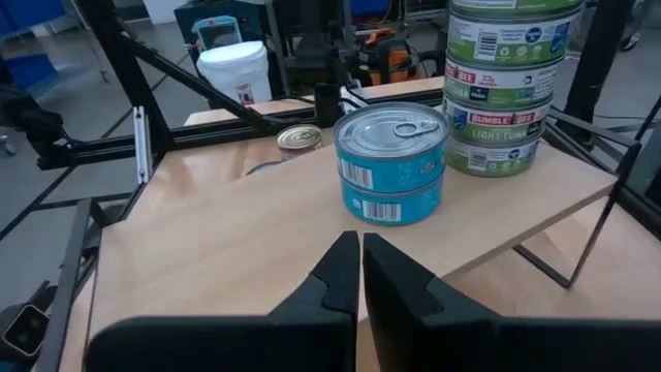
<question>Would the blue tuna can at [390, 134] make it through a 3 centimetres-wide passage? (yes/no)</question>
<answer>No.</answer>
